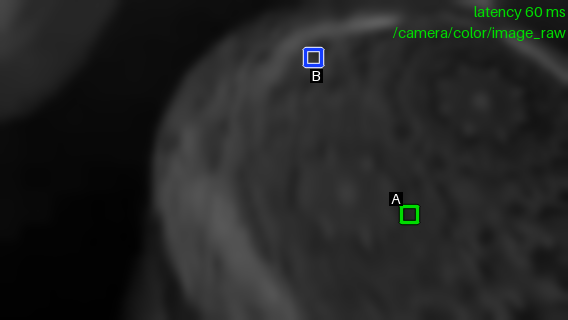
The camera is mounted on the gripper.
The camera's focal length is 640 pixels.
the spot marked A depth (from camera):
7 cm
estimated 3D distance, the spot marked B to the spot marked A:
2 cm
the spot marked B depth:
7 cm
